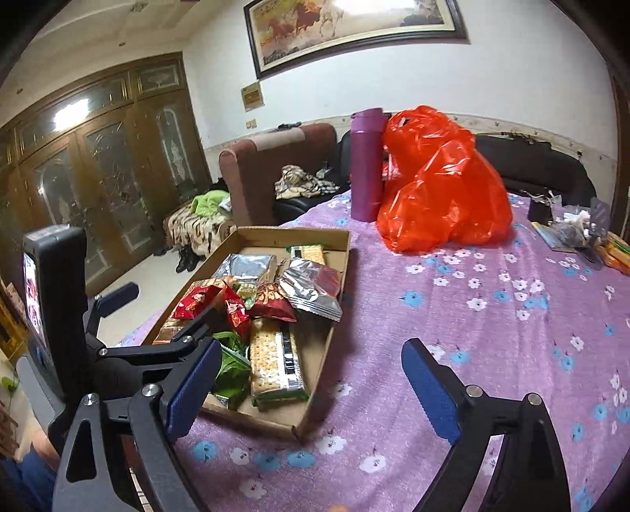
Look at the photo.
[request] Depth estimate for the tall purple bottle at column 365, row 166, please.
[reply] 0.414 m
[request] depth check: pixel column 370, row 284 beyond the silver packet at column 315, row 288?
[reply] yes
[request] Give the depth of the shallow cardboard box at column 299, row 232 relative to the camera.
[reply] 0.395 m
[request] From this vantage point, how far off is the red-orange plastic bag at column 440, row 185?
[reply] 0.309 m
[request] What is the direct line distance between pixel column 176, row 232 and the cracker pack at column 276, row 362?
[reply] 2.380 m
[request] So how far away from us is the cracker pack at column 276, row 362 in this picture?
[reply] 0.212 m
